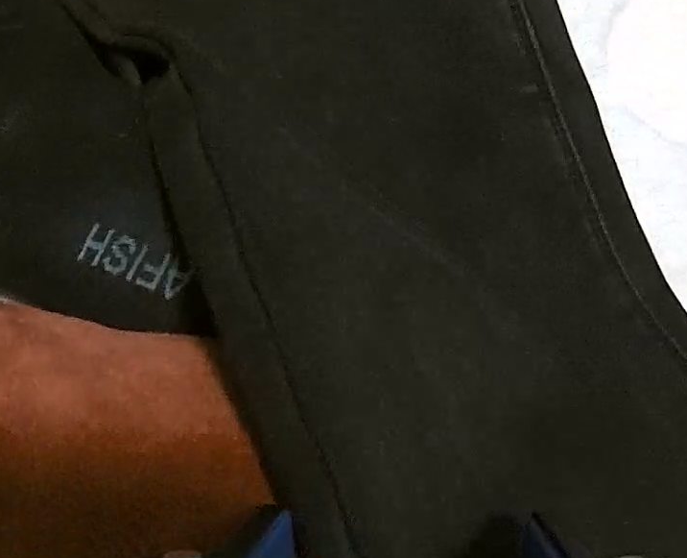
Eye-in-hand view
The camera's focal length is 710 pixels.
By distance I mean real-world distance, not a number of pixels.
Between the point at (84, 274) and the point at (276, 46), the distance is 3.9 inches.
The range from the camera to the point at (17, 340) is 8.8 inches.
Seen from the camera, the point at (82, 183) lies at a depth of 8.8 inches.
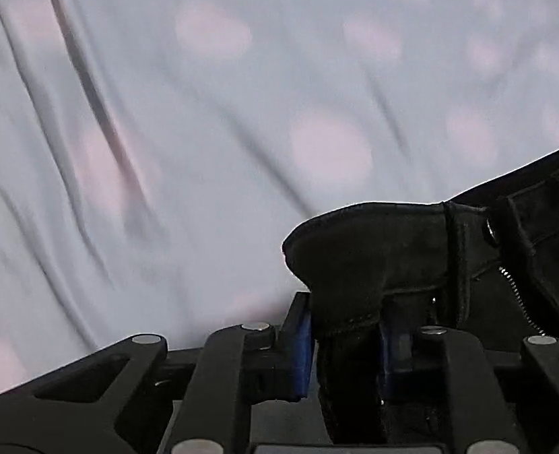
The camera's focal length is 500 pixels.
Between the point at (239, 219) and the point at (7, 291), the distance is 5.9 inches.
The range from the camera to the point at (266, 19) is 16.7 inches.
Seen from the camera, the point at (7, 291) lies at a depth of 9.4 inches.
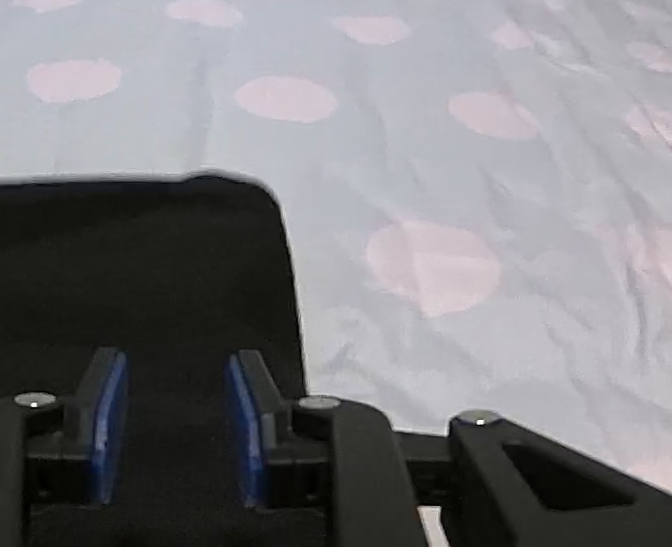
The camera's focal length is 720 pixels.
Between the point at (183, 147) and the point at (663, 137), the distance is 14.8 inches.
The range from the camera to the point at (555, 349) is 13.2 inches.
Seen from the camera, the point at (307, 305) lies at a depth of 13.3 inches.
